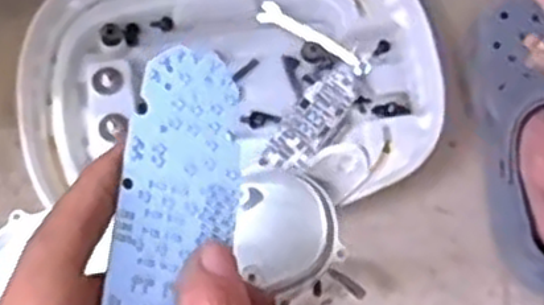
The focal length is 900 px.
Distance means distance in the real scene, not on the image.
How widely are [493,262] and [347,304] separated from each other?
5.10 inches

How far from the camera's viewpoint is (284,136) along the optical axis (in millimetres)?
778

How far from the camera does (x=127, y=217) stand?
24.0cm

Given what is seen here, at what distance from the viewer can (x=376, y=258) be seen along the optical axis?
2.459ft

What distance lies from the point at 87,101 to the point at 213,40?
0.13m

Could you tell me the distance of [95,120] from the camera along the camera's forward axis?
30.59 inches

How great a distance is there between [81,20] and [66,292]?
0.63 meters

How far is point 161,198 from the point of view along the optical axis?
24.7 centimetres

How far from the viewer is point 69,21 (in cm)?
81.1

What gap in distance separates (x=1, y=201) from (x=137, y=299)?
0.57 m

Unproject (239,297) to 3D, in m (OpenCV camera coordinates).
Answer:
(-0.008, 0.038, 0.233)

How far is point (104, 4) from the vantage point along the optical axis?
0.82 metres

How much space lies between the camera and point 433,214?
0.77 meters

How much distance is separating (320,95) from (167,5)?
0.551 feet

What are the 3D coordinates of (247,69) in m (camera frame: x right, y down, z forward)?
(-0.022, -0.075, 0.819)

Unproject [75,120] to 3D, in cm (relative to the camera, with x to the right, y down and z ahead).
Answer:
(-17.3, -2.8, 79.4)

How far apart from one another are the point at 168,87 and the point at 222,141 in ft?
0.07

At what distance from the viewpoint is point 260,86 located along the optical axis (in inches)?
32.02
